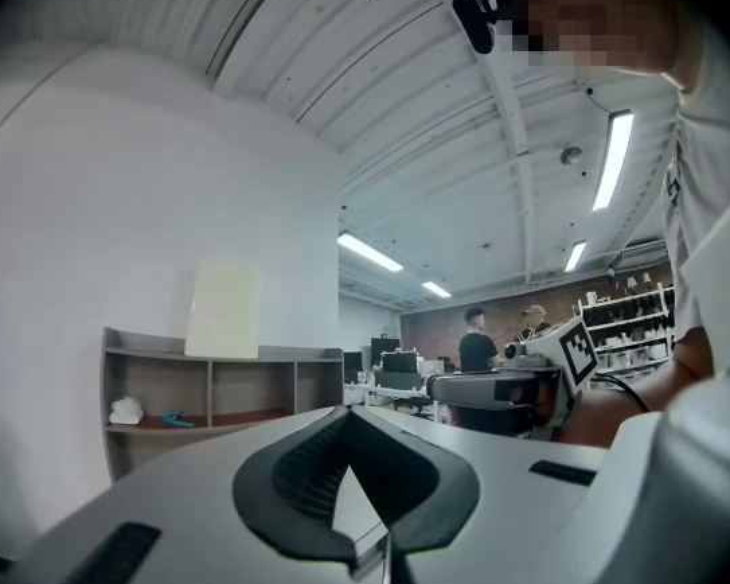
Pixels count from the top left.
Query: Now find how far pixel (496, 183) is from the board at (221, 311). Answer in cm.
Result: About 271.9 cm
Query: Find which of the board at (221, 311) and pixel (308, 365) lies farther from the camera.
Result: Pixel (308, 365)
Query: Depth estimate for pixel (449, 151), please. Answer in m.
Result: About 1.620 m
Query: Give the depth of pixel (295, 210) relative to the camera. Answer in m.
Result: About 1.070 m
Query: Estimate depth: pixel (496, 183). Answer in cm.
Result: About 195.5 cm
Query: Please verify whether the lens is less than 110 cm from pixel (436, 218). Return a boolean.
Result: False
